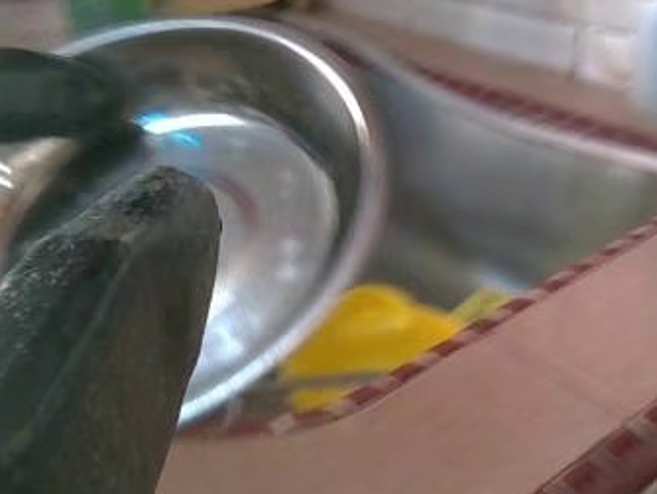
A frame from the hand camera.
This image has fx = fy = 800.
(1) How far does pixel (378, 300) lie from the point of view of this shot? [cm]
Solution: 50.1 cm.
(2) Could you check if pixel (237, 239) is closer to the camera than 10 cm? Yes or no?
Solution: No.
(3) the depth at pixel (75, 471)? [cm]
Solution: 6.7 cm.
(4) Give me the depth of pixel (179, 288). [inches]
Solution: 3.5 in.
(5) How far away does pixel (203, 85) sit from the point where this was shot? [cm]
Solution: 29.0 cm.
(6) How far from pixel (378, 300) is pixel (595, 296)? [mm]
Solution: 203 mm.
